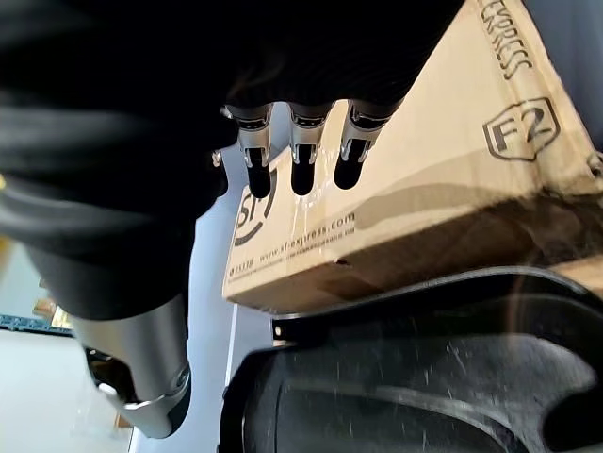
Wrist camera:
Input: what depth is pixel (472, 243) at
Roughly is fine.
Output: 6 inches
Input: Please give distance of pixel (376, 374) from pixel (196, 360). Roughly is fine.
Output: 8 inches
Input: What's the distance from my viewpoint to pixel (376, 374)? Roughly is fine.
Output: 7 inches
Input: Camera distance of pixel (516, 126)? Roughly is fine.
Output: 5 inches
